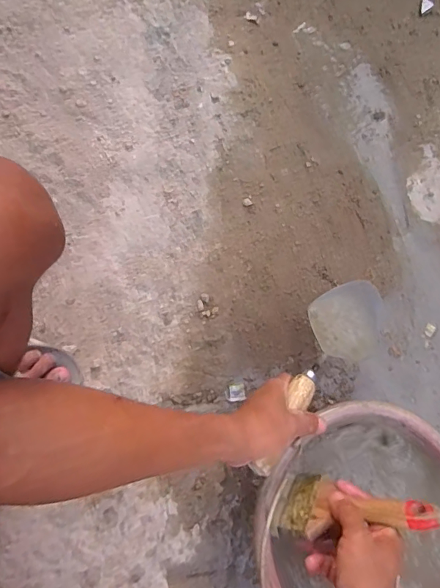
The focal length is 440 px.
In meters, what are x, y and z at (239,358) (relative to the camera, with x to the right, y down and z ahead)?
(0.032, 0.096, 0.704)

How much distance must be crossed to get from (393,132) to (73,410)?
0.76 meters

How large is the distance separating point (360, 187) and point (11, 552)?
73.6 cm

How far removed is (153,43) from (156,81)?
0.09 m

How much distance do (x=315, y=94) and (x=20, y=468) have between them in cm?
79.5

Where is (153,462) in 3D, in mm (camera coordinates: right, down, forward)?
(-55, 138, 399)

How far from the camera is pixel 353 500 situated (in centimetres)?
47.7

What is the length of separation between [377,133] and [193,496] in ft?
2.29

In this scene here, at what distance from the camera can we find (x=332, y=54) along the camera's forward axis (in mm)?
866

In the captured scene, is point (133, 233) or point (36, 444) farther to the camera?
point (133, 233)

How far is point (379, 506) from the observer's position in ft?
1.51

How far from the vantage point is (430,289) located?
735 millimetres

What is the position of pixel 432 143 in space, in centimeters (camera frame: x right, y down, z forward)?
(41.3, -29.2, 80.3)

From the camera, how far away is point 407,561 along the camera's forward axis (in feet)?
1.81

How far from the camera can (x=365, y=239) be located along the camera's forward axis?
75.7 cm

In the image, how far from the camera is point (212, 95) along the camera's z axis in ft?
2.64

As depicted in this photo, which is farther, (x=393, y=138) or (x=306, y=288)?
(x=393, y=138)

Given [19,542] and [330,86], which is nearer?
[19,542]

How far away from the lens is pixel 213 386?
0.69m

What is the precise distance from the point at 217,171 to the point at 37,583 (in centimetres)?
62.0

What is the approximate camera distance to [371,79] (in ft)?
2.77

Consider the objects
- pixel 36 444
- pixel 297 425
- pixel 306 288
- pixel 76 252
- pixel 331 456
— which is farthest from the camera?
pixel 306 288

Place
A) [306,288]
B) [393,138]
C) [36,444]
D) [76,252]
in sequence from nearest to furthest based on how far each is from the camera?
[36,444] → [76,252] → [306,288] → [393,138]
